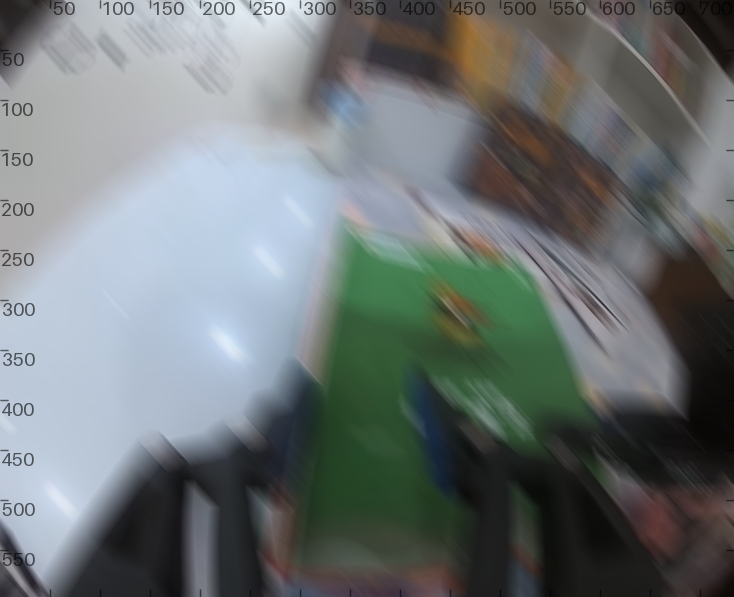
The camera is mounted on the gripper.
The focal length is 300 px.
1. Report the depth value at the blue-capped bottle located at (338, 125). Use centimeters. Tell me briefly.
Maybe 43.5 cm.
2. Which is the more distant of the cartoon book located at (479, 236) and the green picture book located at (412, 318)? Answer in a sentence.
The cartoon book is further.
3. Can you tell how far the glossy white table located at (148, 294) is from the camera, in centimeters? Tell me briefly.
Somewhere near 19.5 cm.
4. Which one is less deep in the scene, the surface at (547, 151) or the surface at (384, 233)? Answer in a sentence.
The surface at (384, 233) is the nearer one.
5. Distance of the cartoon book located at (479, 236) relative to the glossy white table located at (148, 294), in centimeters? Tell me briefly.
About 41.4 cm.
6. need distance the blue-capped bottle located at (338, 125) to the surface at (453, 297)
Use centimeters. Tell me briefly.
Straight line: 38.9 cm.
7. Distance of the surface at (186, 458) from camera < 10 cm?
yes
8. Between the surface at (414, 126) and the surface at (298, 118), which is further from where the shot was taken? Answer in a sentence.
That's the surface at (298, 118).
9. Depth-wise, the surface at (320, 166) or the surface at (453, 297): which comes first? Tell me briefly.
Looks like the surface at (453, 297).
